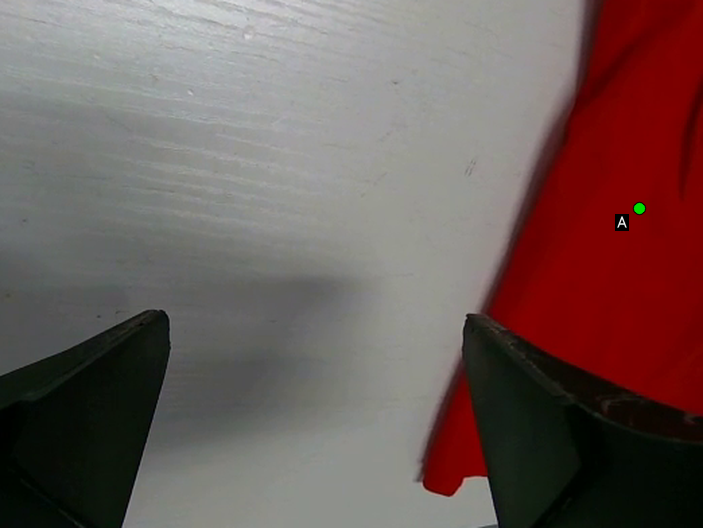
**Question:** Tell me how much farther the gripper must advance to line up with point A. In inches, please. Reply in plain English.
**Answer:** Around 3.6 inches to go.

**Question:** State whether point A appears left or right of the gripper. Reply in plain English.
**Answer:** The answer is right.

